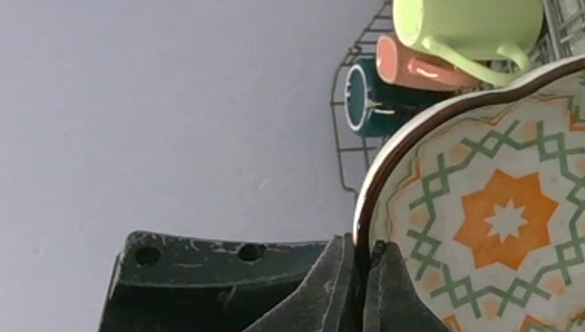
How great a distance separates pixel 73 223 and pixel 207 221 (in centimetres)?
13.8

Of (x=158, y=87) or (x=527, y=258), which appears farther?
(x=158, y=87)

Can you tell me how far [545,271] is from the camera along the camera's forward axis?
17.4 centimetres

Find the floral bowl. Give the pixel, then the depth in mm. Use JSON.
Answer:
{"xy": [559, 216], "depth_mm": 170}

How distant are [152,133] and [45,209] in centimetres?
13.4

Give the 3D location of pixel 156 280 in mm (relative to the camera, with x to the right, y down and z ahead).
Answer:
(-41, 35, 214)

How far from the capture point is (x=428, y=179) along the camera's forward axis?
0.172 metres

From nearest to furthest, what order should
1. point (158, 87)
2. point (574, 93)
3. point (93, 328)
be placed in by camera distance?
point (574, 93) → point (93, 328) → point (158, 87)

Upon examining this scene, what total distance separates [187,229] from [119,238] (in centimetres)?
7.1

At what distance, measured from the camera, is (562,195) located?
16.8cm

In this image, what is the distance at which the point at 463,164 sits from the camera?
0.171 metres

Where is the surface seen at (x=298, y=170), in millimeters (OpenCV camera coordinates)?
(10, 6, 810)

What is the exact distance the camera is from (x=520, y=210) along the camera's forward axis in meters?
0.172

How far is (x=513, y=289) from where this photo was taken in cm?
17.6

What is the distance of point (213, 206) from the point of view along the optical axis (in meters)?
0.779

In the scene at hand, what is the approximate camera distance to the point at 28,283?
724 millimetres

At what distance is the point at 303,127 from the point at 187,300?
0.615 meters

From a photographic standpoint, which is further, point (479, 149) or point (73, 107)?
point (73, 107)
